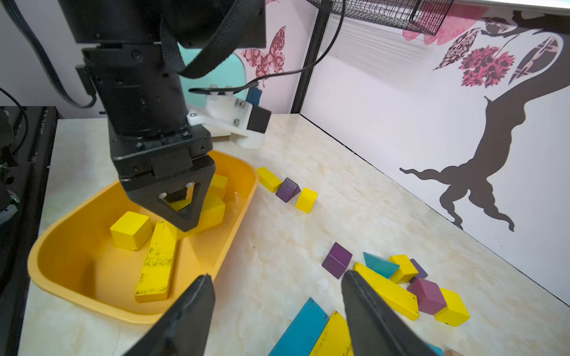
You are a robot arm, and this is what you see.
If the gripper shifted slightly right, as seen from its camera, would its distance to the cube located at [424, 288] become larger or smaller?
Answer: smaller
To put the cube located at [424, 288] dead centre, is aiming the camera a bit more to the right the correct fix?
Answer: yes
